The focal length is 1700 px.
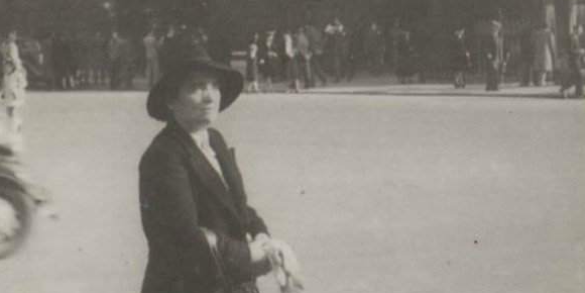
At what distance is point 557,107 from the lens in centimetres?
2929

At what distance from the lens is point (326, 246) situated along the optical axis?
11.9 meters

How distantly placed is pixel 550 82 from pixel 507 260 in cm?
2908

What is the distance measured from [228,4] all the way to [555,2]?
64.3 ft

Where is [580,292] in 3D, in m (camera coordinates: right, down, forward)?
(1.64, 0.83, 9.66)

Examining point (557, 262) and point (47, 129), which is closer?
point (557, 262)

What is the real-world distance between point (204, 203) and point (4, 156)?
7.27 metres

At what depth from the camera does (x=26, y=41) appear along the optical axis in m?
48.0

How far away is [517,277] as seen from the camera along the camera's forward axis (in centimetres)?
1022

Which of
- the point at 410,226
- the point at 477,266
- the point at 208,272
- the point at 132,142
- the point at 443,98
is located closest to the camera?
the point at 208,272

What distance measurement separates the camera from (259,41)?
42993 mm

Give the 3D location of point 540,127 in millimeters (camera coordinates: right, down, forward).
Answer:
(3456, -260, 23728)

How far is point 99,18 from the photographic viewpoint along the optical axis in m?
59.0

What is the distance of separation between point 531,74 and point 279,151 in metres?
19.0

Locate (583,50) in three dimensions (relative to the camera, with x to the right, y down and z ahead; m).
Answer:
(6.27, -2.07, 36.61)

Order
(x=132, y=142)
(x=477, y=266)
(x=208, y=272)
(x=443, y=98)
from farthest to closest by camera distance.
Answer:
(x=443, y=98), (x=132, y=142), (x=477, y=266), (x=208, y=272)

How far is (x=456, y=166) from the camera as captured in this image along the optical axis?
17920 mm

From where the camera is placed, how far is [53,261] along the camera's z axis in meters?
11.5

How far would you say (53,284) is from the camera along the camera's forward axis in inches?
412

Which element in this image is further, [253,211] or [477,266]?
[477,266]

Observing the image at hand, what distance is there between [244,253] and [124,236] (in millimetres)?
7751

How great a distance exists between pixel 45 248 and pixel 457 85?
88.1ft
